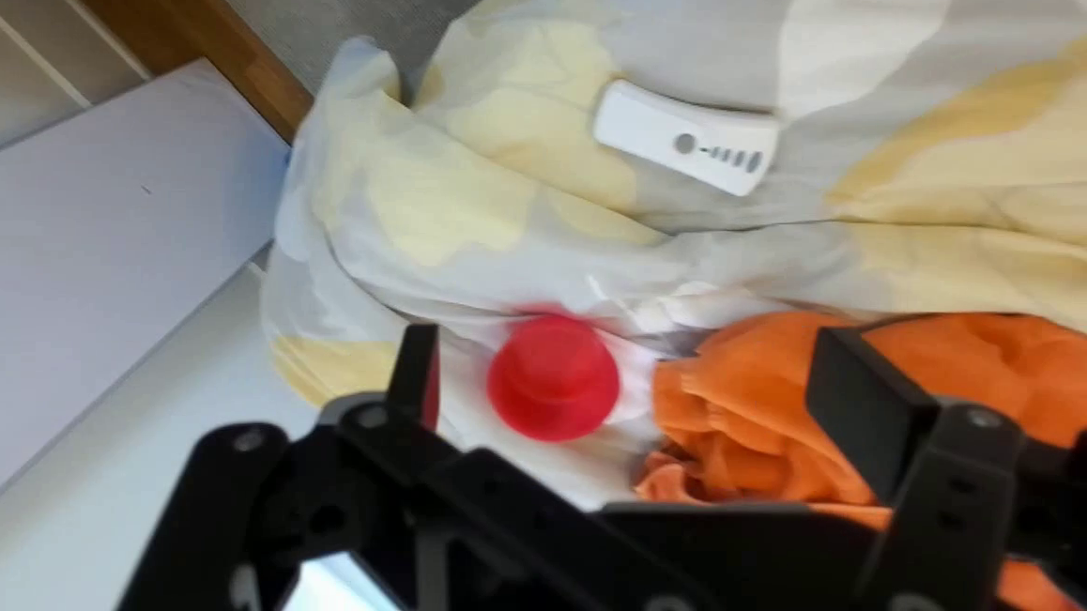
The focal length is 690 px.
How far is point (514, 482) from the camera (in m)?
0.09
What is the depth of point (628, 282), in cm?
56.7
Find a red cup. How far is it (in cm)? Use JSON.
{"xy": [555, 374], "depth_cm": 64.2}
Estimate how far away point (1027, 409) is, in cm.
54.2
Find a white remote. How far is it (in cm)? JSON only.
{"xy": [709, 143], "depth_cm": 50.6}
